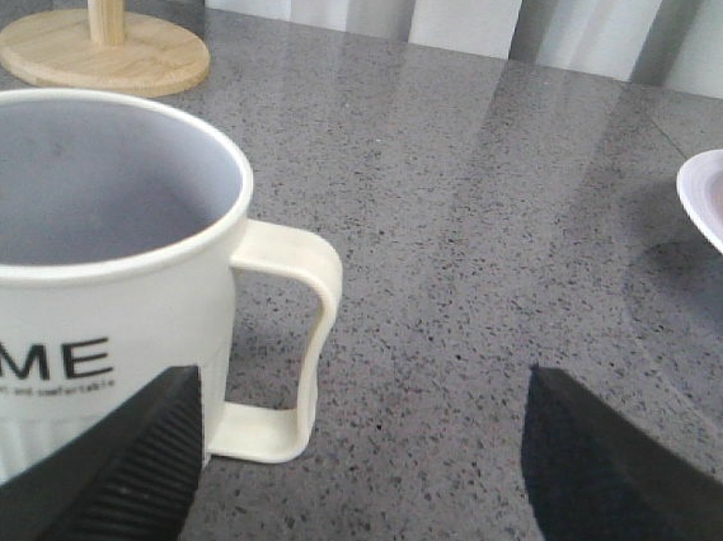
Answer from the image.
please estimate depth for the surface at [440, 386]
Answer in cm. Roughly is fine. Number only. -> 24
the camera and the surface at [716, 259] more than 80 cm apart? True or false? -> false
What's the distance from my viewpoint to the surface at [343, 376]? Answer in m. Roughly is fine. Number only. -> 0.24
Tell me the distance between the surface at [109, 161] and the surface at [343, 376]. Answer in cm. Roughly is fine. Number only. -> 11
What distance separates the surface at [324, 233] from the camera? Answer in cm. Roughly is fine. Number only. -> 31
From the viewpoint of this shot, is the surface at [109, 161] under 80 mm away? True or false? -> false
